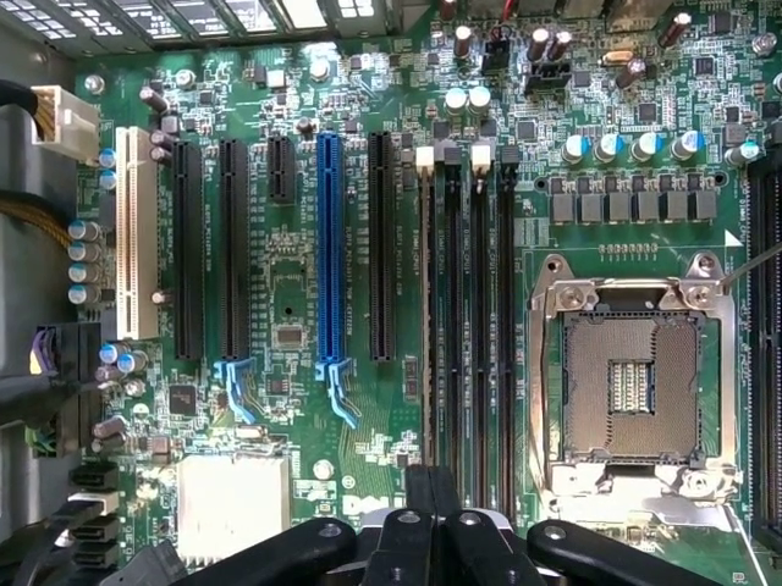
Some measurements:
point-to-point distance the white latches at 424,156–the motherboard at 295,304 (inches) = 3.1
the processor socket at 634,380 real width (inches) = 3.1
